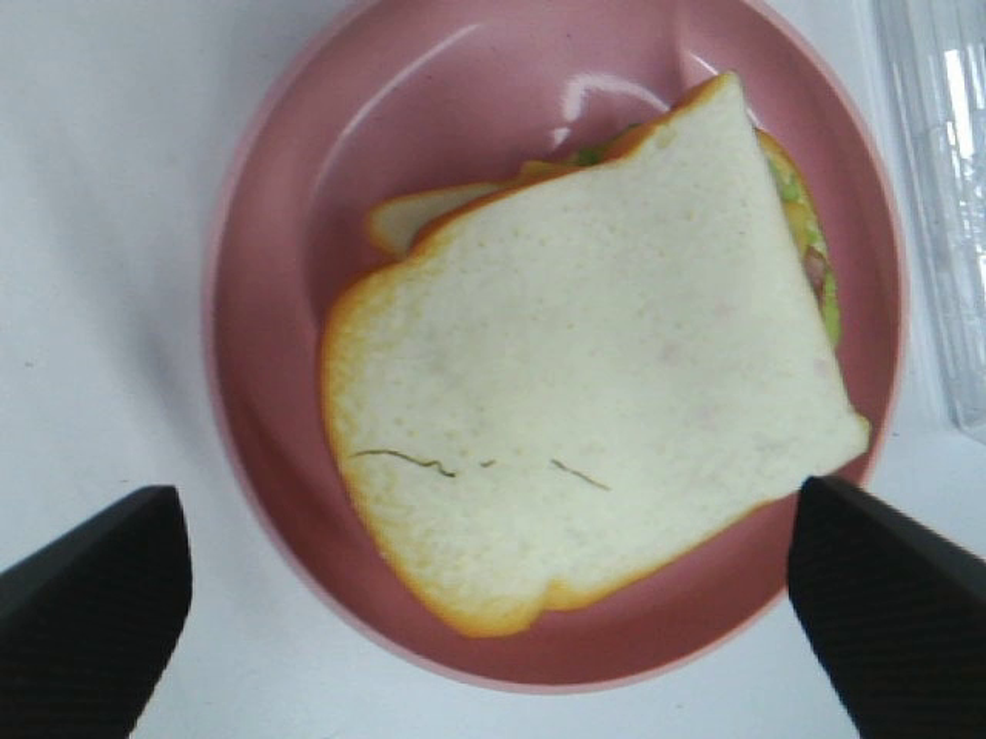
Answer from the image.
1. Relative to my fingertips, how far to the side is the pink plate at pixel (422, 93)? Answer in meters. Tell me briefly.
My estimate is 0.017 metres to the left.
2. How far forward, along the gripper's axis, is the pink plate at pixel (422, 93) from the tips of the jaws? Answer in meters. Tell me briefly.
Approx. 0.121 metres.
